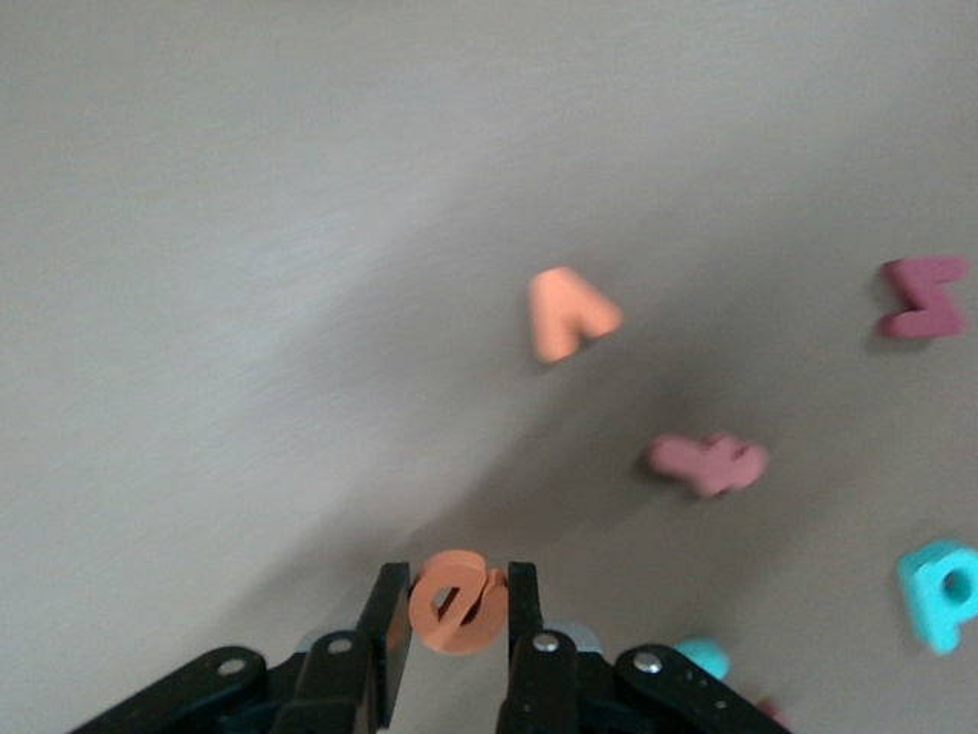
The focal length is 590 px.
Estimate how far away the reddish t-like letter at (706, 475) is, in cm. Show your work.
Physical span ~ 1.8 cm
Edges: (706, 439), (706, 497)
Span in pixels = 497 - 439 = 58 px
Distance = focal length * physical span / span in pixels = 590 * 1.8 / 58 = 18.3 cm
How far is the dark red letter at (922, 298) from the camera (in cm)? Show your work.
Physical span ~ 2.5 cm
Edges: (921, 339), (924, 258)
Span in pixels = sqrt((924 - 921)**2 + (339 - 258)**2) = 81 px
Distance = focal length * physical span / span in pixels = 590 * 2.5 / 81 = 18.2 cm
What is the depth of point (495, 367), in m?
0.177
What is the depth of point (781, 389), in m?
0.185
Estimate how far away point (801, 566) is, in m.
0.191
